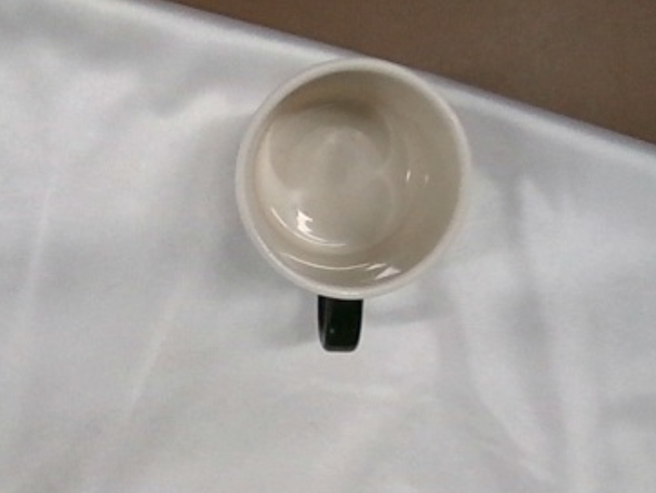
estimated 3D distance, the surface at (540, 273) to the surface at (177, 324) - 19.5 cm
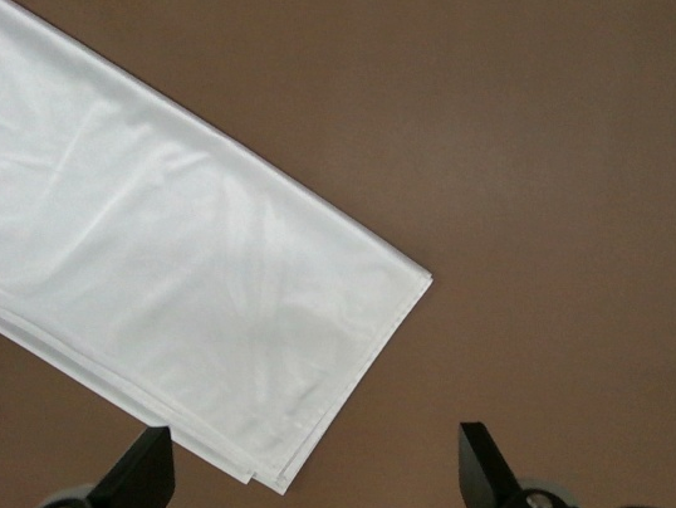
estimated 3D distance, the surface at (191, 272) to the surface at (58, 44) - 31.2 cm
